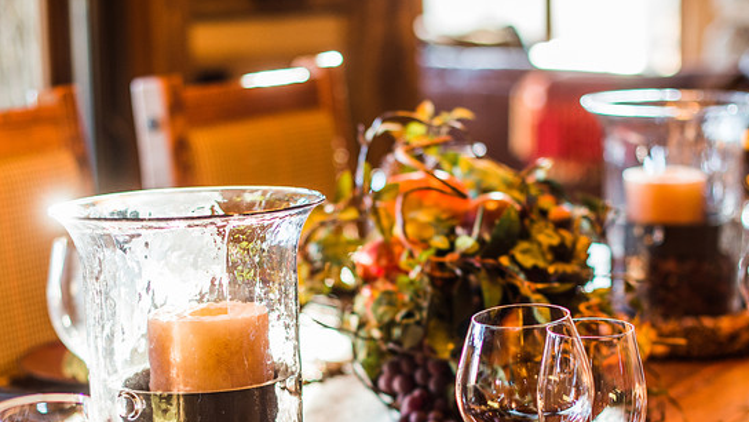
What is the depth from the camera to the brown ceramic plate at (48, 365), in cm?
182.2
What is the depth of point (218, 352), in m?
1.146
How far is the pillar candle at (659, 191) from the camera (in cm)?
195.1
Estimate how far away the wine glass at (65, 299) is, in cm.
165.2
